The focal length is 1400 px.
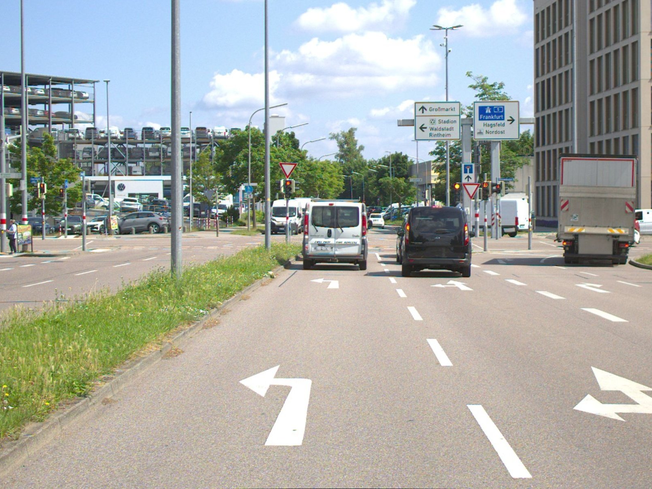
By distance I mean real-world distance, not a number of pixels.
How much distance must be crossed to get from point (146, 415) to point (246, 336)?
6.71m

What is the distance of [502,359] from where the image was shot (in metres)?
15.0

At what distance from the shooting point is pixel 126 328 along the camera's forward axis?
15220 millimetres

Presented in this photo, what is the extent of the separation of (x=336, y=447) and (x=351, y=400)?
2.57m

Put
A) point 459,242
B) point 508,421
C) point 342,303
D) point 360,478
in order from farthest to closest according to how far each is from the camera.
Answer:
point 459,242 → point 342,303 → point 508,421 → point 360,478

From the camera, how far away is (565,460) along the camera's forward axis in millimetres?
8995

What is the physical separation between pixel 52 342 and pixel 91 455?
4.86 m

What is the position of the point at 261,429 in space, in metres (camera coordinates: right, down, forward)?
(-0.47, 1.33, 10.15)

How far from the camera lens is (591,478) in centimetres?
828

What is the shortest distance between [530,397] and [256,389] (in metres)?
2.39

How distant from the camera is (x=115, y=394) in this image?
37.4 ft

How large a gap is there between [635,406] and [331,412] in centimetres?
250

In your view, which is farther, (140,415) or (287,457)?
(140,415)

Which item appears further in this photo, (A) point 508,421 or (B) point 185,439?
(A) point 508,421

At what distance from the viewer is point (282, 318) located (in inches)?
797

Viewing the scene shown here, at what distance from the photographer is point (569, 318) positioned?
68.2ft

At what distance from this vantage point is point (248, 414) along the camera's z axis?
10881mm

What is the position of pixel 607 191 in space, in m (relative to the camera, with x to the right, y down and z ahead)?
(9.43, -1.77, 46.65)

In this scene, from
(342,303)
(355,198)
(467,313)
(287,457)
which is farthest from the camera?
(355,198)

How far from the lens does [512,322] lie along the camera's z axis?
65.0 feet

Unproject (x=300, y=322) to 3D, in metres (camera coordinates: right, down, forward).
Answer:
(-0.36, 1.08, 19.58)

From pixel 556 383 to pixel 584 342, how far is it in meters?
4.15

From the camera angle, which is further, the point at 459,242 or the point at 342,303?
the point at 459,242
